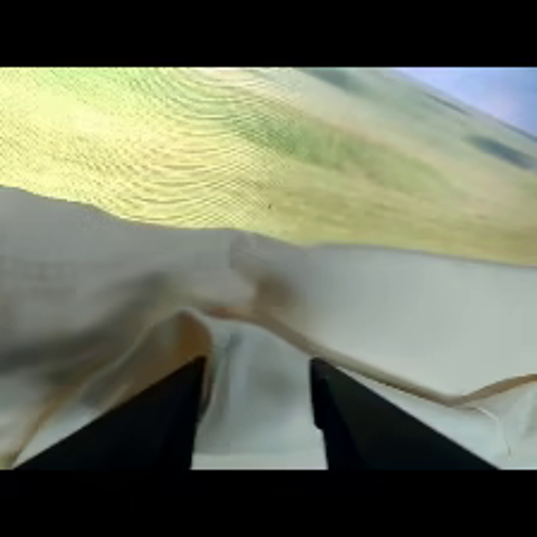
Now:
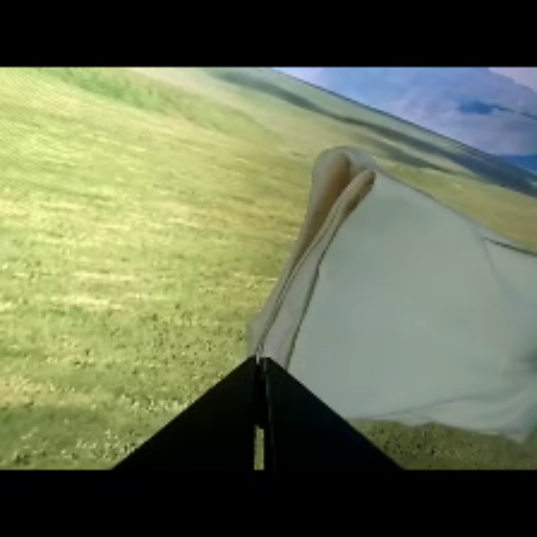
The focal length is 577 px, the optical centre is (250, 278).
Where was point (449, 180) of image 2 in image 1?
out of view
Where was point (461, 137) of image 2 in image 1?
out of view
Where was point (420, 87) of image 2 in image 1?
out of view
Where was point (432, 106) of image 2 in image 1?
out of view
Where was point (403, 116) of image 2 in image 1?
out of view
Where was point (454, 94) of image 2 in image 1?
out of view
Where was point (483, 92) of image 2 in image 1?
out of view
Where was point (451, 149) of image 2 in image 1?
out of view
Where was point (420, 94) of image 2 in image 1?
out of view
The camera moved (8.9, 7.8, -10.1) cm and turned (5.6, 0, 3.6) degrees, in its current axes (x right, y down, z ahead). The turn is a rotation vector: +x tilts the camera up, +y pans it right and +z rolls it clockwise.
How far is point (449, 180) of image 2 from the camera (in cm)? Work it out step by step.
In image 1: out of view, so can't triangulate
Estimated depth: about 48.3 cm
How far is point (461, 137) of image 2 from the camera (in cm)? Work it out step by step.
In image 1: out of view, so can't triangulate
Estimated depth: about 48.0 cm
